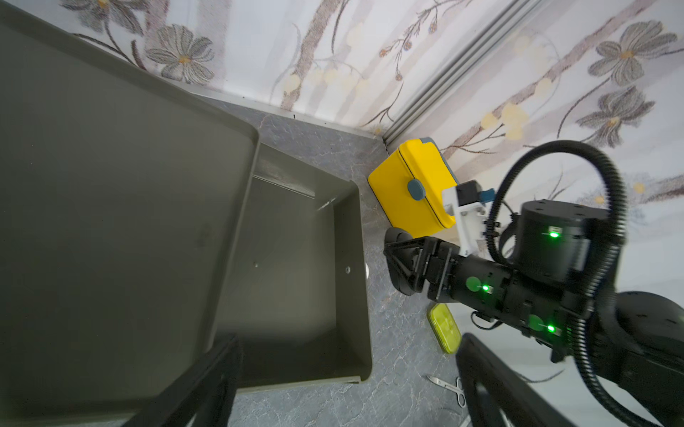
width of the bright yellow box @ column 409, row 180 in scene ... 200 millimeters
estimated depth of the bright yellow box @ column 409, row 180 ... 562 millimeters
